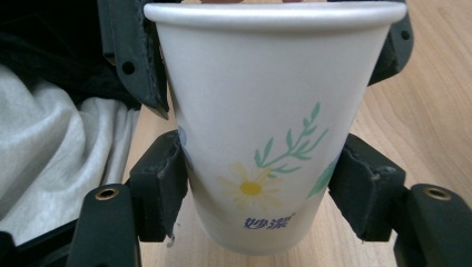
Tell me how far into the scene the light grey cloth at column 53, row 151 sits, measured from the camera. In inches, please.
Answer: Somewhere near 8.7 inches.
